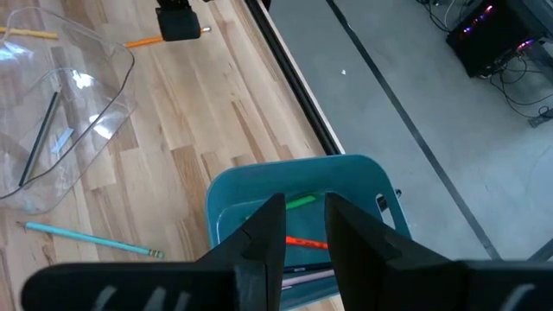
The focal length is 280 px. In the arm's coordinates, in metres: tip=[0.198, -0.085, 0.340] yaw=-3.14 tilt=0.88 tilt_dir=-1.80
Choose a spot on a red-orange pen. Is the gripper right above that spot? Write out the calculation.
Red-orange pen: pixel (292, 241)
Spot straight below the gripper: (223, 278)
Offset right in the image ≈ 0.106 m
Offset up in the image ≈ 0.061 m
Image right, in the arm's axes = (cos(yaw), sin(yaw)) = (cos(-3.14), sin(-3.14)) = (-1.000, -0.002)
Image up, in the arm's axes = (-sin(yaw), cos(yaw)) = (0.002, -1.000)
Move = offset right · image right + offset up · image up = 0.106 · (-1.000, -0.002) + 0.061 · (0.002, -1.000) = (-0.106, -0.061) m
Target = tip + move = (0.198, -0.085) + (-0.106, -0.061) = (0.092, -0.146) m
Distance to move = √((-0.106)² + (-0.061)²) = 0.122 m
Lined up (within 0.02 m)? 0.122 ≥ 0.02, so no
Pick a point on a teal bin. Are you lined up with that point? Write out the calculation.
Teal bin: pixel (348, 175)
Spot straight below the gripper: (223, 278)
Offset right in the image ≈ 0.185 m
Offset up in the image ≈ 0.161 m
Image right, in the arm's axes = (cos(yaw), sin(yaw)) = (cos(-3.14), sin(-3.14)) = (-1.000, -0.002)
Image up, in the arm's axes = (-sin(yaw), cos(yaw)) = (0.002, -1.000)
Move = offset right · image right + offset up · image up = 0.185 · (-1.000, -0.002) + 0.161 · (0.002, -1.000) = (-0.185, -0.161) m
Target = tip + move = (0.198, -0.085) + (-0.185, -0.161) = (0.013, -0.246) m
Distance to move = √((-0.185)² + (-0.161)²) = 0.245 m
Lined up (within 0.02 m)? 0.245 ≥ 0.02, so no
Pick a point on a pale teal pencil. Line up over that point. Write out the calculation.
Pale teal pencil: pixel (33, 225)
Spot straight below the gripper: (223, 278)
Offset right in the image ≈ -0.255 m
Offset up in the image ≈ 0.054 m
Image right, in the arm's axes = (cos(yaw), sin(yaw)) = (cos(-3.14), sin(-3.14)) = (-1.000, -0.002)
Image up, in the arm's axes = (-sin(yaw), cos(yaw)) = (0.002, -1.000)
Move = offset right · image right + offset up · image up = -0.255 · (-1.000, -0.002) + 0.054 · (0.002, -1.000) = (0.255, -0.053) m
Target = tip + move = (0.198, -0.085) + (0.255, -0.053) = (0.453, -0.138) m
Distance to move = √(0.255² + (-0.053)²) = 0.260 m
Lined up before the move (within 0.02 m)? 0.260 ≥ 0.02, so no
